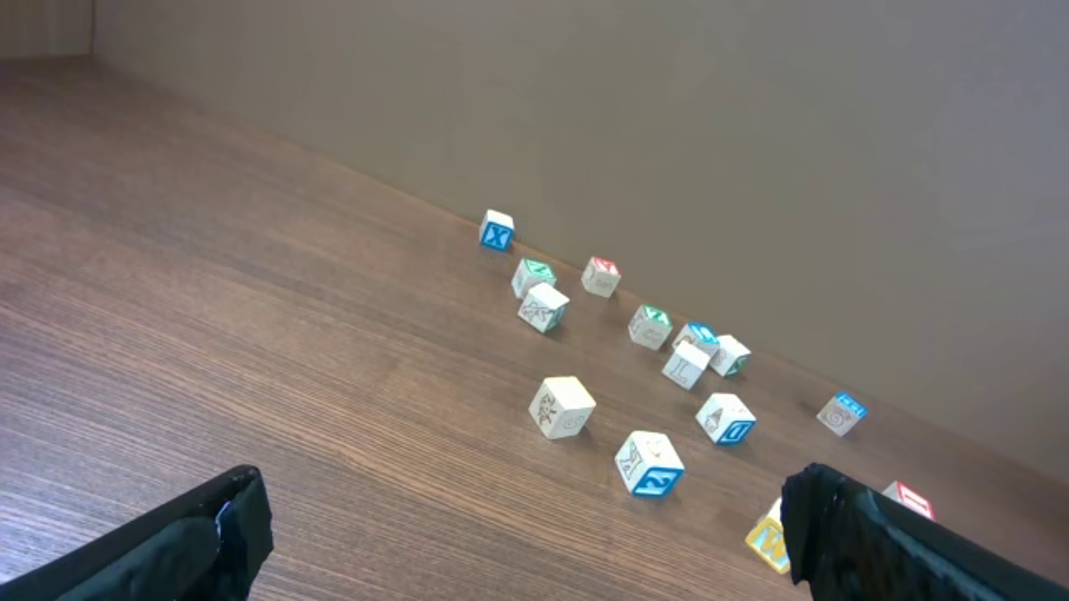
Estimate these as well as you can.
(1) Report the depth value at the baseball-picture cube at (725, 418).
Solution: 0.440 m
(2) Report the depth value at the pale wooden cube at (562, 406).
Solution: 0.361 m
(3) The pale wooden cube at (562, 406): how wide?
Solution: 0.039 m
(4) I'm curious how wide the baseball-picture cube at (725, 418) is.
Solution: 0.043 m
